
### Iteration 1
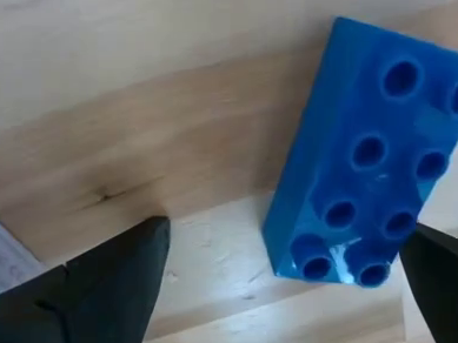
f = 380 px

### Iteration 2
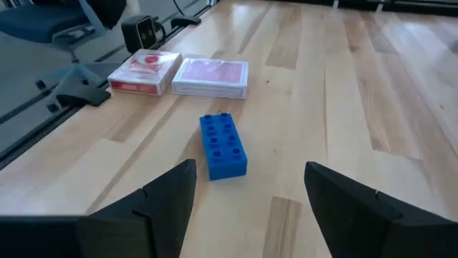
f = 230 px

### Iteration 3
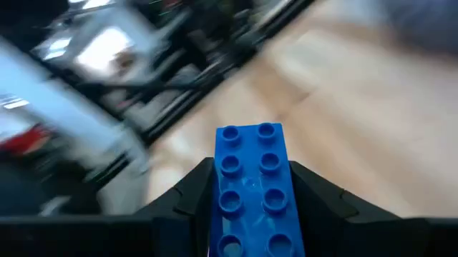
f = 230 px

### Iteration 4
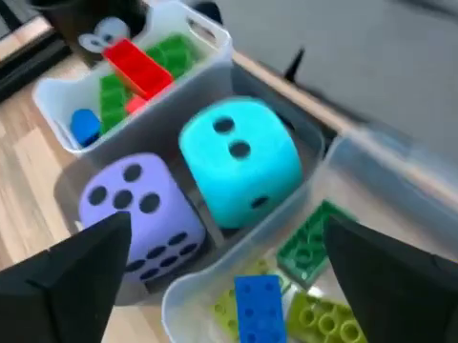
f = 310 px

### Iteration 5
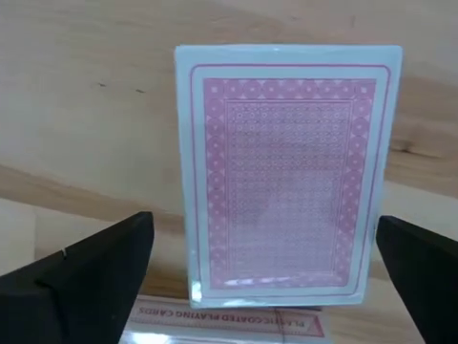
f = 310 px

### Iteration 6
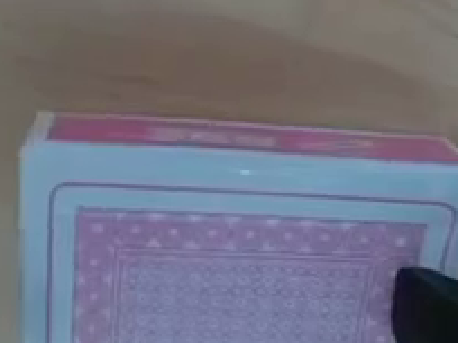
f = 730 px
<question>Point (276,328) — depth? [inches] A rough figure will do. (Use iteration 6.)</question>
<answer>4 inches.</answer>
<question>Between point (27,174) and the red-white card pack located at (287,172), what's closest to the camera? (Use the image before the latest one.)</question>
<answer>The red-white card pack located at (287,172).</answer>
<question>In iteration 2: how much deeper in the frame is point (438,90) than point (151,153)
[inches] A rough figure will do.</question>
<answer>4 inches.</answer>
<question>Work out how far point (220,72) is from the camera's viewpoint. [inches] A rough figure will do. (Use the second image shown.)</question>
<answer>12 inches.</answer>
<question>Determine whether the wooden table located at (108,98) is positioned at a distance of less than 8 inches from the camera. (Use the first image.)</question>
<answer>Yes.</answer>
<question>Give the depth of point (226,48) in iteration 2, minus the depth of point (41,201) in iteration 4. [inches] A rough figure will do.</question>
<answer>2 inches.</answer>
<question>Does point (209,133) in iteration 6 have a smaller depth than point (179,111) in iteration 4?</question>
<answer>Yes.</answer>
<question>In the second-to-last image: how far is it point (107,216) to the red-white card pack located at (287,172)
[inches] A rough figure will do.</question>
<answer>3 inches.</answer>
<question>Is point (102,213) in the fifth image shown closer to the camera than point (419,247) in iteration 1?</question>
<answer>No.</answer>
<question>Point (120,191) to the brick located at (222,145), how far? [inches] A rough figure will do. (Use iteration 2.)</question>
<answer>4 inches.</answer>
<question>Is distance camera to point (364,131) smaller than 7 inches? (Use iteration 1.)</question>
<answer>Yes.</answer>
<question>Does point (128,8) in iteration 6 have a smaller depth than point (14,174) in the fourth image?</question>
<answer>Yes.</answer>
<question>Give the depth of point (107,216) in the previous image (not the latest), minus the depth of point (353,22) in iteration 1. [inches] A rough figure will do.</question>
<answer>2 inches.</answer>
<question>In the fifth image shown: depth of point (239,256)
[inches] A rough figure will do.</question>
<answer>4 inches.</answer>
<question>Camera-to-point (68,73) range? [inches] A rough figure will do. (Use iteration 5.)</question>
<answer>4 inches.</answer>
